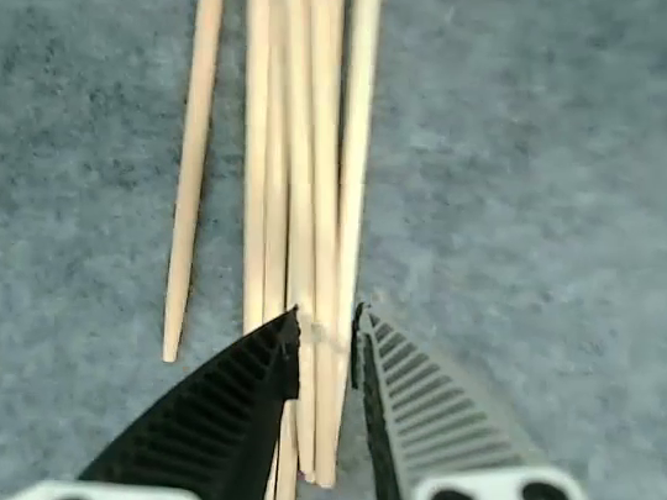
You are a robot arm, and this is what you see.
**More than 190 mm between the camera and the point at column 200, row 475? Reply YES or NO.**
NO

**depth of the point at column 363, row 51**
I'd say 131 mm.

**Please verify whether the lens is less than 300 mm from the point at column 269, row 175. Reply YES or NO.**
YES

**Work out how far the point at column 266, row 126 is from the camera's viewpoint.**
About 140 mm from the camera.

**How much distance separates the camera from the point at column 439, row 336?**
The camera is 151 mm from the point at column 439, row 336.

